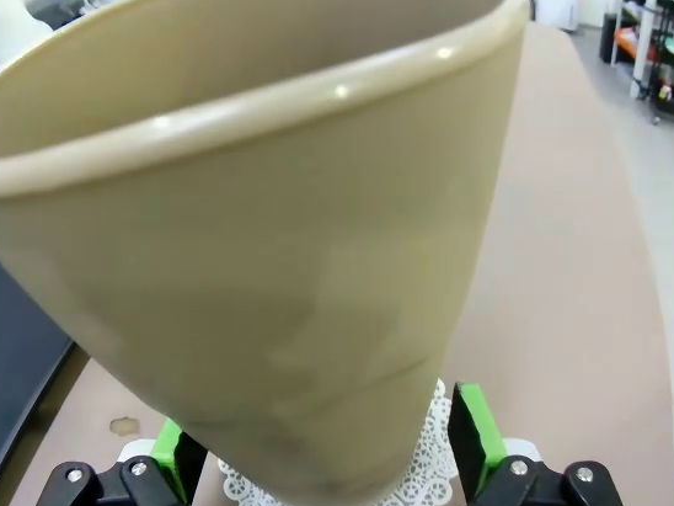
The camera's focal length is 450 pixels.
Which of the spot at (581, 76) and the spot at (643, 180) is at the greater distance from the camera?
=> The spot at (643, 180).
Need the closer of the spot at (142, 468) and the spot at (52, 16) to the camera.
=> The spot at (142, 468).
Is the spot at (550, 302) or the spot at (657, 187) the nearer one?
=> The spot at (550, 302).
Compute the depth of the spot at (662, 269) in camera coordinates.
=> Around 1.24 meters.
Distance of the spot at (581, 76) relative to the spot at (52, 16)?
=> Around 3.51 meters.
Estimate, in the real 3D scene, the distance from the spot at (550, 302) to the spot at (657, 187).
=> Around 1.86 meters.
